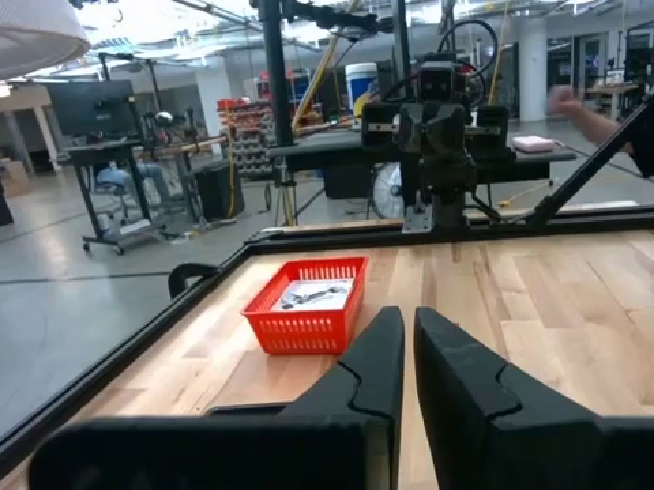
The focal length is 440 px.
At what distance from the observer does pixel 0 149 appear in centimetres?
441.8

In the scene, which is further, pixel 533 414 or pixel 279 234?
pixel 279 234

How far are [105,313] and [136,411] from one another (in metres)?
2.198

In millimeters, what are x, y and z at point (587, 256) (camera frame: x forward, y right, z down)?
(537, 336, 15)

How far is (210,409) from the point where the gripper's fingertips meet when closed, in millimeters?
328

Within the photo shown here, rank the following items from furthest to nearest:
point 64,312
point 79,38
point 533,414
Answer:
point 64,312 → point 79,38 → point 533,414

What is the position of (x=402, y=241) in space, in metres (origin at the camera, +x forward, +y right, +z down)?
(0.696, 0.121, -0.005)

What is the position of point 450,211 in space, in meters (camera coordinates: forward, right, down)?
(0.688, 0.197, -0.053)

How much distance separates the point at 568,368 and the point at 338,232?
47.8cm

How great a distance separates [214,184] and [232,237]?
68.7 cm

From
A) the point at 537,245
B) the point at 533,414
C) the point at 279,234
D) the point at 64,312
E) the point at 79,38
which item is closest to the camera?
the point at 533,414

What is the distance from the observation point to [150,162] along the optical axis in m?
3.649

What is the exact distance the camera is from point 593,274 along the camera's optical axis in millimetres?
492

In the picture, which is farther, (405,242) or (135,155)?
(135,155)

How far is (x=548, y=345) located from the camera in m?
0.391

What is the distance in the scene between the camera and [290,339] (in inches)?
17.45

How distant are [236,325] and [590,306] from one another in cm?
39.1

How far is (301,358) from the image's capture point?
0.440m

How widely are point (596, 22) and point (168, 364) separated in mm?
3898

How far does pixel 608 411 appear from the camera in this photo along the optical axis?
0.307 meters

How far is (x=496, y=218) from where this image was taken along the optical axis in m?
0.677

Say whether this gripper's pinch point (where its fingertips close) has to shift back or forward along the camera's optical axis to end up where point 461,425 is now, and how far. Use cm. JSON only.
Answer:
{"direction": "back", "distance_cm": 4.1}

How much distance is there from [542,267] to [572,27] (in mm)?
3471

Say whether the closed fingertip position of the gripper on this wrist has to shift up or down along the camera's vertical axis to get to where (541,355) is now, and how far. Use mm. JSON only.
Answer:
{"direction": "down", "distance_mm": 80}

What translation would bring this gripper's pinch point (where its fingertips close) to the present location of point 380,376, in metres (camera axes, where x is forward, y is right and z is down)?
(-0.039, -0.012, 0.001)

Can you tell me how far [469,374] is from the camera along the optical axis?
6.8cm
